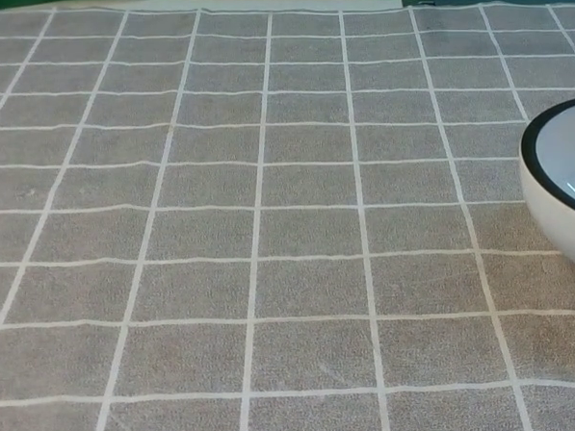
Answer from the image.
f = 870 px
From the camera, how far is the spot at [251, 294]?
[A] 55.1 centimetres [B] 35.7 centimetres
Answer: B
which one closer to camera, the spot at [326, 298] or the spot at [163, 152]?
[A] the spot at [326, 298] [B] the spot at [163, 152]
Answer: A
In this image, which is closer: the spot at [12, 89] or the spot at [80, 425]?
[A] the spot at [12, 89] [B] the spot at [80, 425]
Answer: B
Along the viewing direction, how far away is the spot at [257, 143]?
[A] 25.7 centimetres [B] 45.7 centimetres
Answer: B
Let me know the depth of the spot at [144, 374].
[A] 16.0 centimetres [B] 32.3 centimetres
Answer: B
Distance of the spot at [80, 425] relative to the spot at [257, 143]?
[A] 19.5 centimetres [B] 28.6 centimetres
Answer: A
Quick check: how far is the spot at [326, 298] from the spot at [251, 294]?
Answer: 3.1 centimetres.
